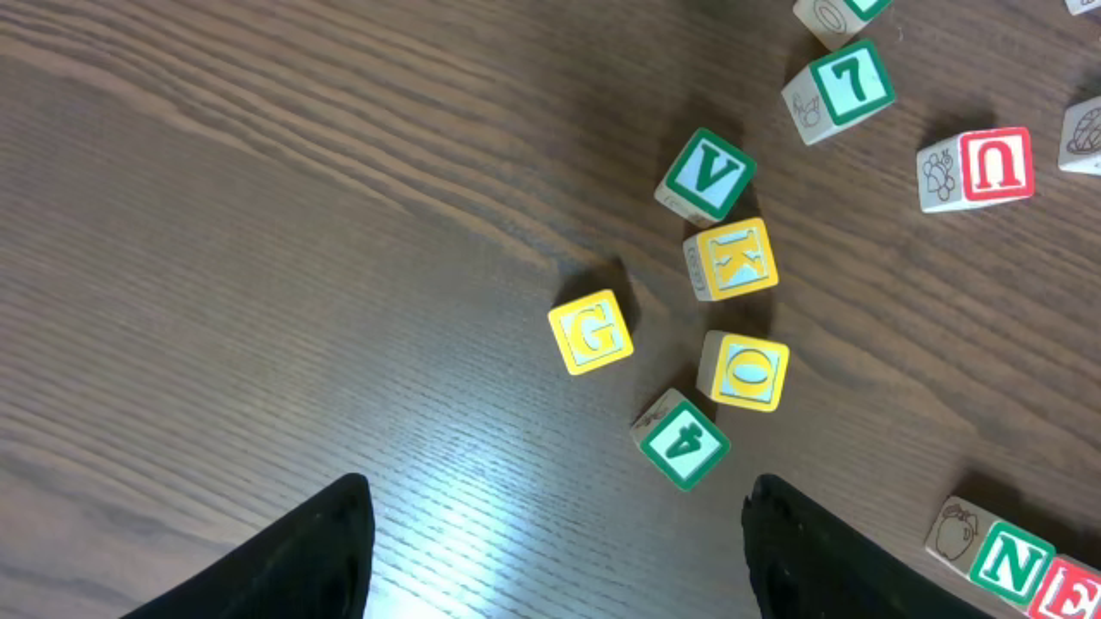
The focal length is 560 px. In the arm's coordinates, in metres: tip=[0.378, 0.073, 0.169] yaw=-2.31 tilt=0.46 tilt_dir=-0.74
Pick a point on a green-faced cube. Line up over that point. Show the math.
Green-faced cube: pixel (682, 441)
Going straight down, the gripper lands at: (552, 382)
Error right in the picture ≈ 0.057 m
Error up in the picture ≈ -0.021 m
Picture right, in the arm's axes = (cos(yaw), sin(yaw)) = (cos(-2.31), sin(-2.31)) = (-0.674, -0.739)
Picture up, in the arm's axes = (-sin(yaw), cos(yaw)) = (0.739, -0.674)
Move = error right × picture right + error up × picture up = 0.057 × (-0.674, -0.739) + (-0.021) × (0.739, -0.674) = (-0.054, -0.028) m
Target = tip + move = (0.378, 0.073) + (-0.054, -0.028) = (0.324, 0.045) m
Length of the move = √((-0.054)² + (-0.028)²) = 0.061 m
Lined up before moving (within 0.02 m)? 0.061 ≥ 0.02, so no
